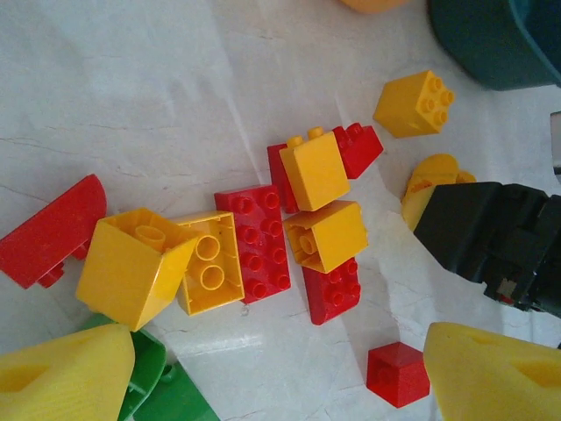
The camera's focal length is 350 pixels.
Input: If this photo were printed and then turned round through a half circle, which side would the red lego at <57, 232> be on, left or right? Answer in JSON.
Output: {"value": "right"}
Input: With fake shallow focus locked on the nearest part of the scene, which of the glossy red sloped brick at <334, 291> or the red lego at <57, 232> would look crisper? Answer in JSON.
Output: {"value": "the red lego"}
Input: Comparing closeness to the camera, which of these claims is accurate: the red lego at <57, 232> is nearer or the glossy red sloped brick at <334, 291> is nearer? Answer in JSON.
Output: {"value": "the red lego is nearer"}
